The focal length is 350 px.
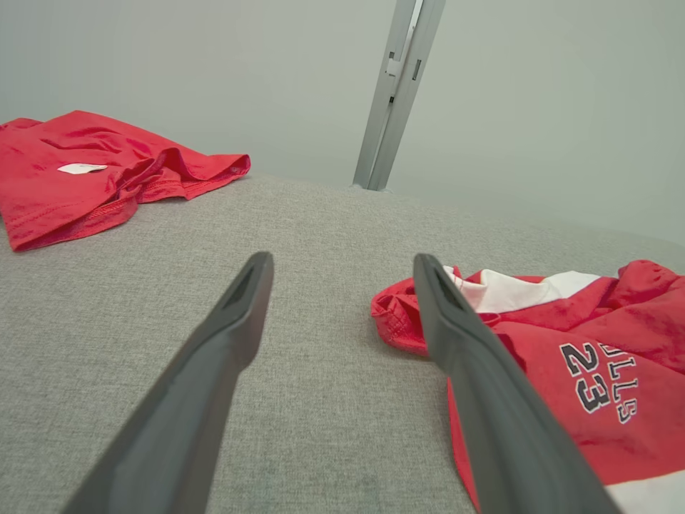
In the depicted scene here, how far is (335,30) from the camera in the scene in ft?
1.878

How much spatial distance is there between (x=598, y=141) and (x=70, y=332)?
930mm

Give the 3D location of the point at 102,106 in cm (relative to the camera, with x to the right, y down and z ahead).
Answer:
(-44.3, -27.8, 60.7)

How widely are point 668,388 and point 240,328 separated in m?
0.271

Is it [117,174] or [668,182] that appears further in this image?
[668,182]

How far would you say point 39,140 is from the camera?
0.313 m

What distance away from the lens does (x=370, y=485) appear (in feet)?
0.546

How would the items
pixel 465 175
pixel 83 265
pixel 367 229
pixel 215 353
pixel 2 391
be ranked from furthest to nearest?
1. pixel 465 175
2. pixel 367 229
3. pixel 83 265
4. pixel 2 391
5. pixel 215 353

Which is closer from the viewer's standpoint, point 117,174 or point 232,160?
point 117,174

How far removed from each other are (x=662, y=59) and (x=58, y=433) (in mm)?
1006

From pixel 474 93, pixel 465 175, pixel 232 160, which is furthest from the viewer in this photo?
pixel 465 175

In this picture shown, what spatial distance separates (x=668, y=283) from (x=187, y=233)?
1.257 ft

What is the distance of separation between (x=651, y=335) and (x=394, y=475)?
0.644 feet

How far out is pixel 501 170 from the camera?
0.755 metres

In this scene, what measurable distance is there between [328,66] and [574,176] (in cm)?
59.4

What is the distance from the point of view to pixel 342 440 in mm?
179

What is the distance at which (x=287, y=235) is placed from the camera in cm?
30.2

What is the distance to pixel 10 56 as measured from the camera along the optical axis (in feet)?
1.779

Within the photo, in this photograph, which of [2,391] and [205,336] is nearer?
[205,336]

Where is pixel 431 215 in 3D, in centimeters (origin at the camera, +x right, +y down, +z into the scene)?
(10.3, -4.8, 40.6)

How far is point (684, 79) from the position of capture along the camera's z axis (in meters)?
0.668

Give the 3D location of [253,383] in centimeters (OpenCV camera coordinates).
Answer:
(-4.8, 6.9, 19.0)

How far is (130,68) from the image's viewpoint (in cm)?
57.5
